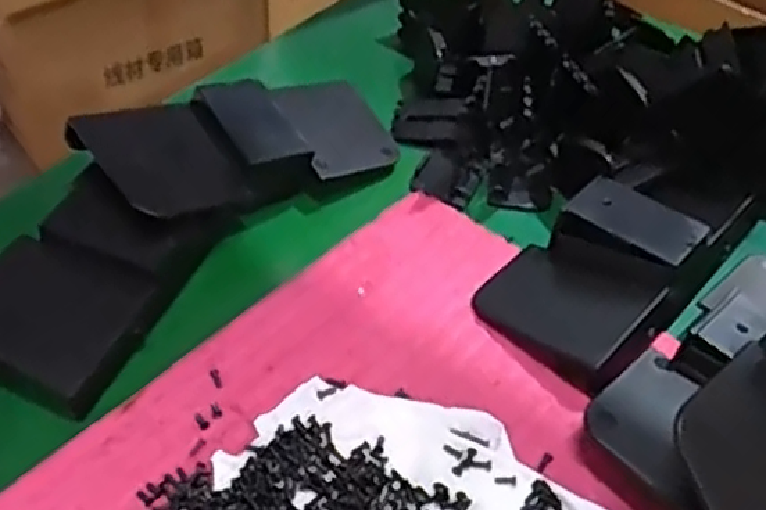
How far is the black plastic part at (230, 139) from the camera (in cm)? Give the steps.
Opposite edges: (109, 179), (377, 116)
Physical size ≈ 14.0 cm
Size in the image = √((377 − 109)² + (179 − 116)²) = 275 px
Focal length ≈ 870 px
Distance from the camera = focal length × physical size / size in the image = 870 × 14.0 / 275 = 44.3 cm
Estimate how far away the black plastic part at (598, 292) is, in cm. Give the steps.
Opposite edges: (529, 355), (710, 177)
Physical size ≈ 11.8 cm
Size in the image = √((710 − 529)² + (355 − 177)²) = 254 px
Distance from the camera = focal length × physical size / size in the image = 870 × 11.8 / 254 = 40.4 cm
